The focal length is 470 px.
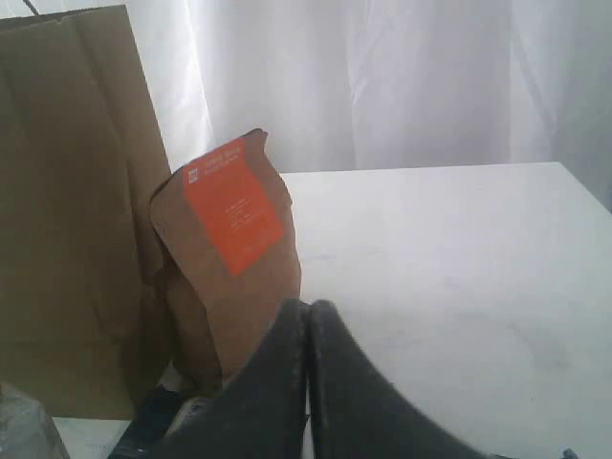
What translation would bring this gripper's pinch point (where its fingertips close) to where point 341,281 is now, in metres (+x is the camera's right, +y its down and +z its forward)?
(0.036, 0.041, 0.366)

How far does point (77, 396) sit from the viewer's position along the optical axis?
35.7cm

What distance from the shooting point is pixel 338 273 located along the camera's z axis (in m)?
0.500

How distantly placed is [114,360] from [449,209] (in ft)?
1.427

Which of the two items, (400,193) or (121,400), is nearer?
(121,400)

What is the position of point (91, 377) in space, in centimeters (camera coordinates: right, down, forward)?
(-15.5, 12.2, 34.6)

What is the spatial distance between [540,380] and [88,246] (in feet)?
1.082

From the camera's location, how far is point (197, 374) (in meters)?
0.351

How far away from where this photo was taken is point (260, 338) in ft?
1.186

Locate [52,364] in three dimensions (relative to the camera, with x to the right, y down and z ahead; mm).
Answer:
(-182, 112, 342)

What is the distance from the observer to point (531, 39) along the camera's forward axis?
0.725 metres

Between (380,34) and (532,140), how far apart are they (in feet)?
1.022

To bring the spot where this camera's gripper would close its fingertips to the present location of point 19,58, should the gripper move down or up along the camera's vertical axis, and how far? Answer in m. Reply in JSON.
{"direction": "up", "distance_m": 0.108}

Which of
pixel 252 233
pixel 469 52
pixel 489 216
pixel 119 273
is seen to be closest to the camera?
pixel 119 273

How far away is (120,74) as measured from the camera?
321 mm

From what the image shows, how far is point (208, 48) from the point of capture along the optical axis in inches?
30.31

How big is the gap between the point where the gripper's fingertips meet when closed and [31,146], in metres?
0.217

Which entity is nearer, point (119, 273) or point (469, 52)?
point (119, 273)

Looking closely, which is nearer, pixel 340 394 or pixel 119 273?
pixel 340 394

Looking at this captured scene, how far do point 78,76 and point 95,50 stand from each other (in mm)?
27

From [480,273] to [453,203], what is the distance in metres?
0.166

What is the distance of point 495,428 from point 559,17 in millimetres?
632

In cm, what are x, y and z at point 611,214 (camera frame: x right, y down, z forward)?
(36.1, 0.7, 56.1)

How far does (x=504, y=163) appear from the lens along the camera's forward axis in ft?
2.609

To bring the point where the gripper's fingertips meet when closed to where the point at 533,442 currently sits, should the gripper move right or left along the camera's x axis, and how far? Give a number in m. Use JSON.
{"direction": "right", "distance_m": 0.146}

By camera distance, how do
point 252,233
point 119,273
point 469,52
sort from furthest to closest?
point 469,52, point 252,233, point 119,273

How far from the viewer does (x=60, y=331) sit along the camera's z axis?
326 mm
